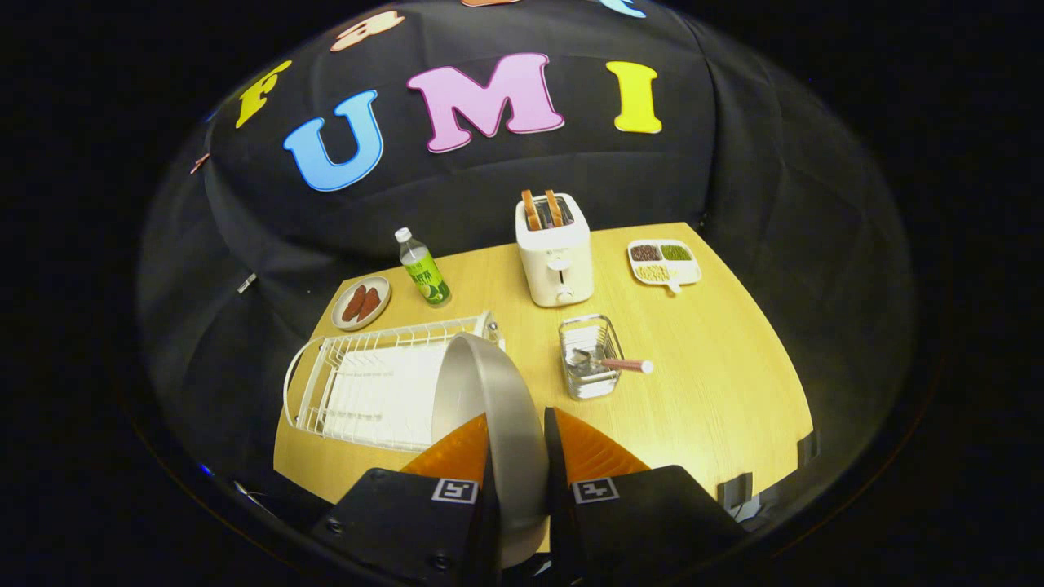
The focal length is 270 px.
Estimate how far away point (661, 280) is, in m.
0.503
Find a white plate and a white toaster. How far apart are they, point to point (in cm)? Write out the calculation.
White plate: pixel (375, 282), depth ≈ 67.0 cm
White toaster: pixel (552, 247), depth ≈ 41.8 cm
Difference across the image ≈ 47.5 cm
Depth difference = 67.0 − 41.8 = 25.2 cm
Distance = √(difference across the image² + depth difference²) = √(47.5² + 25.2²) = 53.8 cm
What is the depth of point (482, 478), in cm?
7.3
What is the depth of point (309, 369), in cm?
49.4
